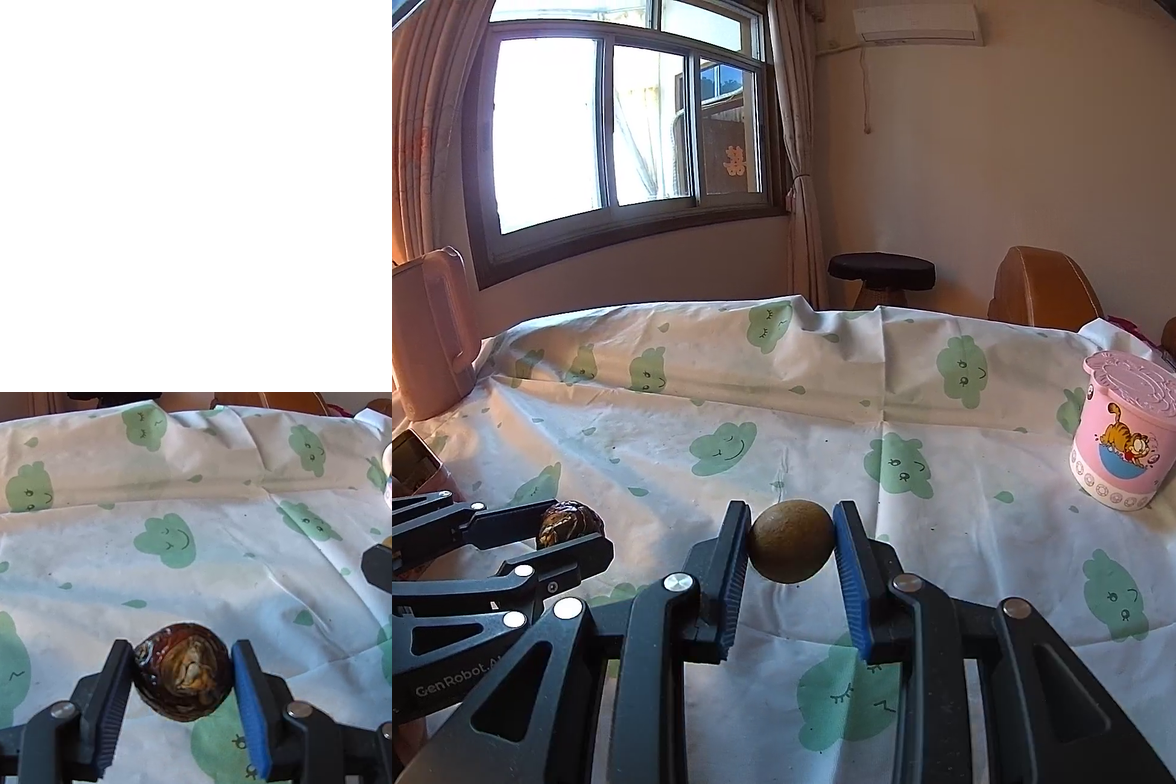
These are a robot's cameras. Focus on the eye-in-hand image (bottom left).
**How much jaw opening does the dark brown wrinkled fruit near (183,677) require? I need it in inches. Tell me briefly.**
1.4 inches or so.

